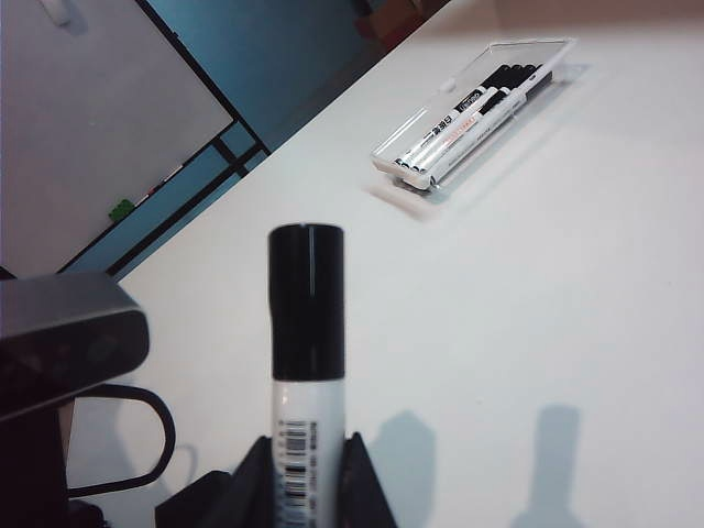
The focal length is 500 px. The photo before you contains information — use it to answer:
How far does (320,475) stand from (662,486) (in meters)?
0.151

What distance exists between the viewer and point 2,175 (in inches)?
59.79

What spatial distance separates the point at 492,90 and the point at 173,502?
386mm

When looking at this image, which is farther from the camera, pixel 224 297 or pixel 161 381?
pixel 224 297

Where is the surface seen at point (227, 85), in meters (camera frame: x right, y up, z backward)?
(-0.725, 0.980, -2.774)

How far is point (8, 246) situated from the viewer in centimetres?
158.0

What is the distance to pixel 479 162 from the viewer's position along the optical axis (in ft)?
1.298

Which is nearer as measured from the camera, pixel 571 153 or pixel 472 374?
pixel 472 374

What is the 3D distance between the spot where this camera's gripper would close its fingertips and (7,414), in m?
0.079

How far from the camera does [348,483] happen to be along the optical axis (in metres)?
0.083

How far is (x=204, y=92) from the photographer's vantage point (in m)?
1.735

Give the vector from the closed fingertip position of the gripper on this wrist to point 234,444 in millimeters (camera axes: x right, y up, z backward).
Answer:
(-70, -79, -225)

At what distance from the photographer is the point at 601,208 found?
294 millimetres

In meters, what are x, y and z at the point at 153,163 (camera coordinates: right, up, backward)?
(-0.702, 0.340, -1.722)

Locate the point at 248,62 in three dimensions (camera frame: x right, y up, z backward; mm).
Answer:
(-612, 1113, -2789)

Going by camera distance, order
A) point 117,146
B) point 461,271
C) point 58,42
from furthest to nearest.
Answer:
point 117,146 → point 58,42 → point 461,271

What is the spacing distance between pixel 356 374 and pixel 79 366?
0.635ft

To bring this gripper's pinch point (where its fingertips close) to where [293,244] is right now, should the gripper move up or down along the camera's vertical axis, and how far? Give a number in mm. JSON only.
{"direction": "up", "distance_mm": 41}

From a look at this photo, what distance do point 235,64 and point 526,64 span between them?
263.9 centimetres

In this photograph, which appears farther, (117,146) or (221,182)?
(221,182)

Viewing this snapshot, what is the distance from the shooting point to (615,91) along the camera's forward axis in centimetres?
36.7

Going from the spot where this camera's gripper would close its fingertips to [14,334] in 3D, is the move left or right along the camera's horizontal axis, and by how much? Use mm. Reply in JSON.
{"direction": "left", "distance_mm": 69}

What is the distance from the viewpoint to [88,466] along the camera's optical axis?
403mm

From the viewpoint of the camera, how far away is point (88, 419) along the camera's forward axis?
45.8cm

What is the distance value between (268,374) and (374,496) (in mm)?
287

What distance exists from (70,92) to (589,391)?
1747 millimetres

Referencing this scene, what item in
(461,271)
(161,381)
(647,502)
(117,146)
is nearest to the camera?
(647,502)
